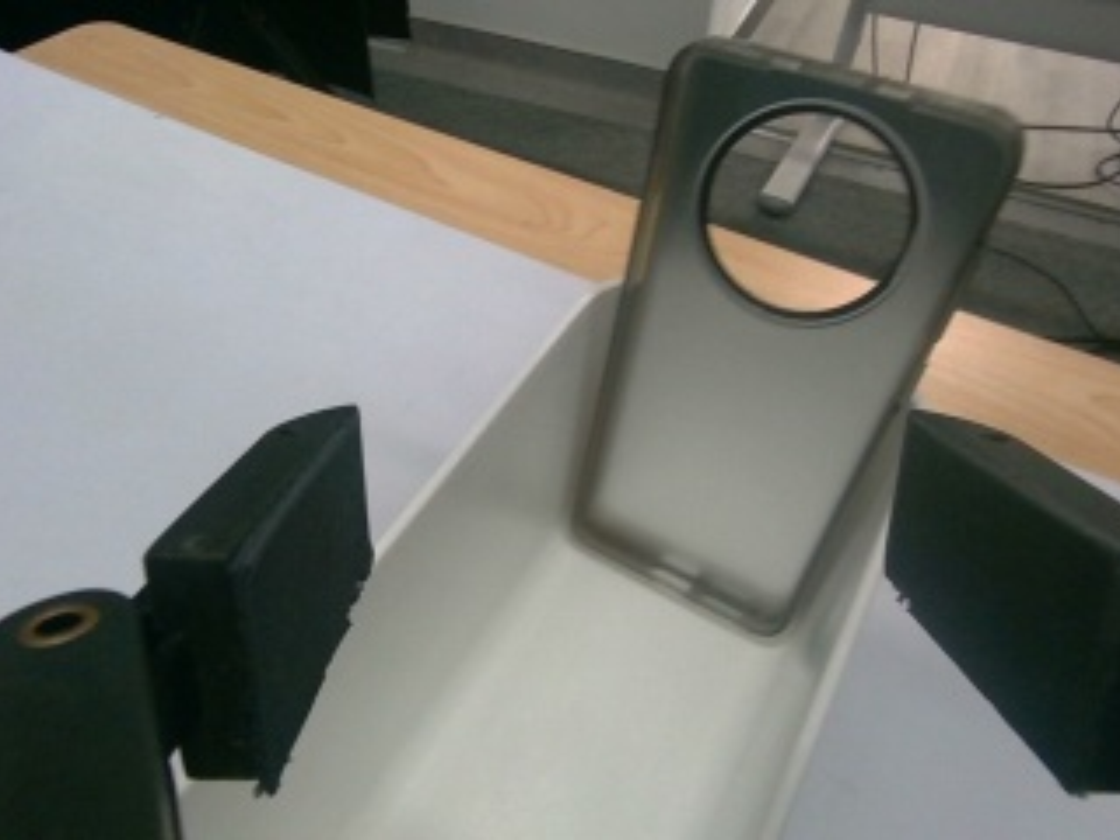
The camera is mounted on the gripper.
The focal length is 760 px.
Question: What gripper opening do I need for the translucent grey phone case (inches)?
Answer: approximately 3.2 inches

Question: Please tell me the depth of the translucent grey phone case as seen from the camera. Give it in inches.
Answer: approximately 8.4 inches

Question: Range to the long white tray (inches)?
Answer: approximately 9.3 inches

